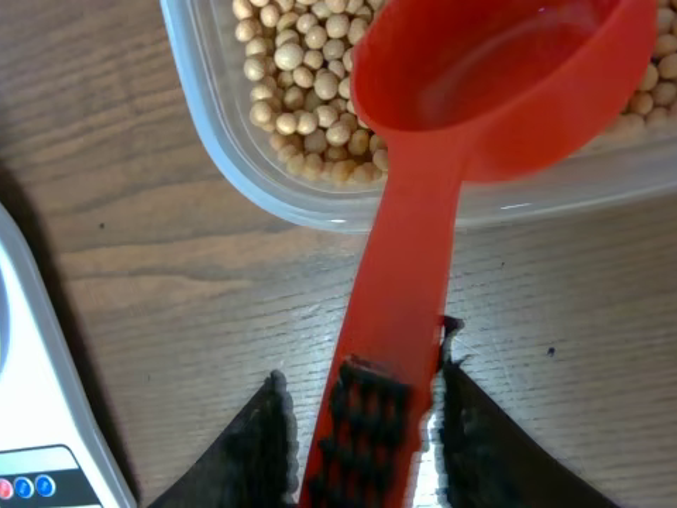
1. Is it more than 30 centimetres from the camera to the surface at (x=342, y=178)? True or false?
false
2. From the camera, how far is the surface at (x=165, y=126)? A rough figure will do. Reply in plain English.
Approximately 20 centimetres.
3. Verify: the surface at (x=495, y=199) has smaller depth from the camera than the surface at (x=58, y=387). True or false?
true
